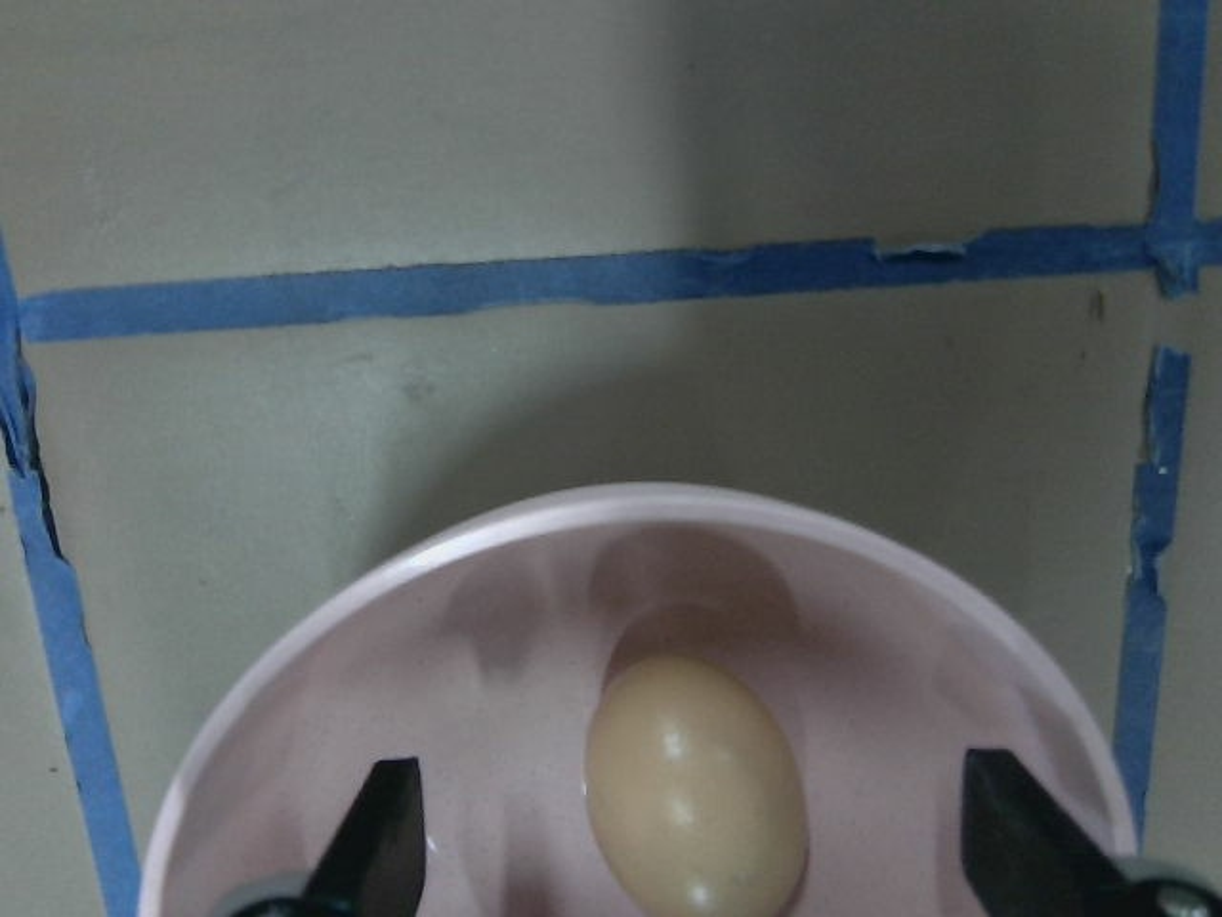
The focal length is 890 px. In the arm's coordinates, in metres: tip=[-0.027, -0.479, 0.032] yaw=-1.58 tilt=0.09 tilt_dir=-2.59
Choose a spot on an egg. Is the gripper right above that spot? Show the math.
Egg: pixel (692, 786)
Where the gripper would land: (680, 759)
Error right in the picture ≈ 0.002 m
Error up in the picture ≈ -0.005 m
Picture right, in the arm's axes = (cos(yaw), sin(yaw)) = (cos(-1.58), sin(-1.58)) = (-0.009, -1.000)
Picture up, in the arm's axes = (-sin(yaw), cos(yaw)) = (1.000, -0.009)
Move = error right × picture right + error up × picture up = 0.002 × (-0.009, -1.000) + (-0.005) × (1.000, -0.009) = (-0.005, -0.002) m
Goal = tip + move = (-0.027, -0.479) + (-0.005, -0.002) = (-0.032, -0.481) m
Length of the move = √((-0.005)² + (-0.002)²) = 0.005 m
Lined up (within 0.02 m)? 0.005 < 0.02, so yes
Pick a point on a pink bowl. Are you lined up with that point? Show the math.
Pink bowl: pixel (478, 652)
Where the gripper would land: (680, 759)
Error right in the picture ≈ -0.039 m
Error up in the picture ≈ 0.015 m
Picture right, in the arm's axes = (cos(yaw), sin(yaw)) = (cos(-1.58), sin(-1.58)) = (-0.009, -1.000)
Picture up, in the arm's axes = (-sin(yaw), cos(yaw)) = (1.000, -0.009)
Move = error right × picture right + error up × picture up = -0.039 × (-0.009, -1.000) + 0.015 × (1.000, -0.009) = (0.015, 0.039) m
Goal = tip + move = (-0.027, -0.479) + (0.015, 0.039) = (-0.012, -0.440) m
Length of the move = √(0.015² + 0.039²) = 0.042 m
Lined up (within 0.02 m)? 0.042 ≥ 0.02, so no
